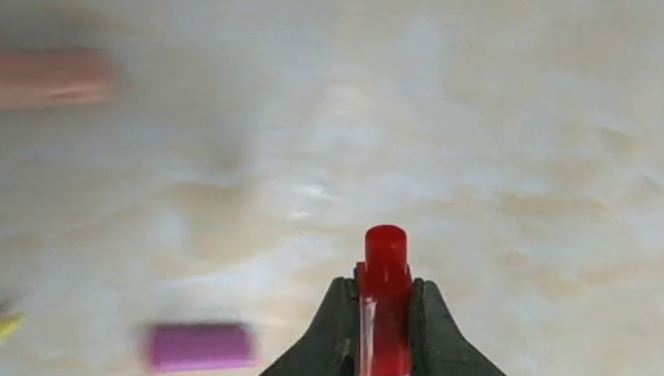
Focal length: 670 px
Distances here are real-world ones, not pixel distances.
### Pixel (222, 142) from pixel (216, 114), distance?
Around 0.3 inches.

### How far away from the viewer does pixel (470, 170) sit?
That's 8.7 inches.

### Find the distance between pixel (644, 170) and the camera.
About 9.9 inches.

